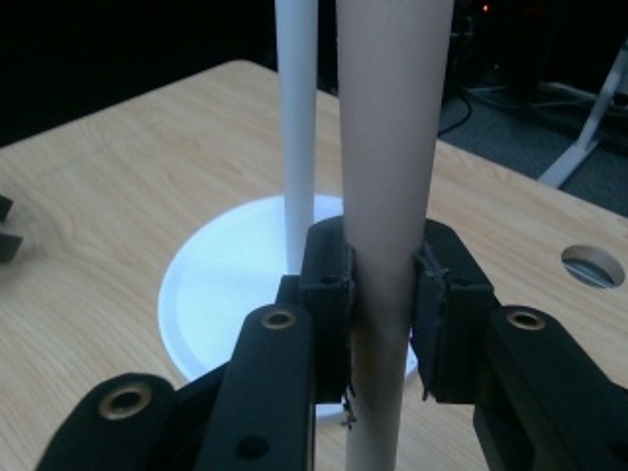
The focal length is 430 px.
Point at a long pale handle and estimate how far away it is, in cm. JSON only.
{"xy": [293, 55], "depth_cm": 20.8}
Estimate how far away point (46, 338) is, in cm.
30.1
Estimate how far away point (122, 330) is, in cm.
30.7
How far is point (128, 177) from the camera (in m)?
0.44
